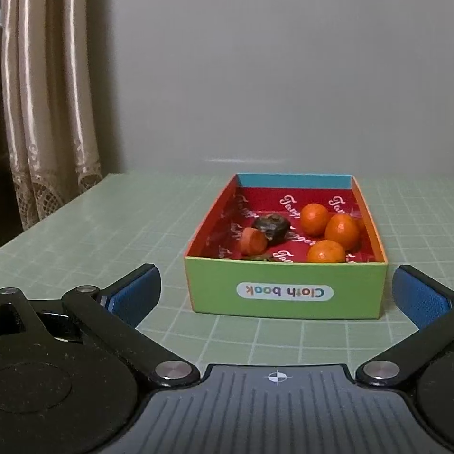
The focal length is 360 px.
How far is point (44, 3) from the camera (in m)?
0.547
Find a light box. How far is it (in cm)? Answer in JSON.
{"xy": [285, 292], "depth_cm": 27.3}
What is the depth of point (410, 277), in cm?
12.2
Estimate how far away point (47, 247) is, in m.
0.387
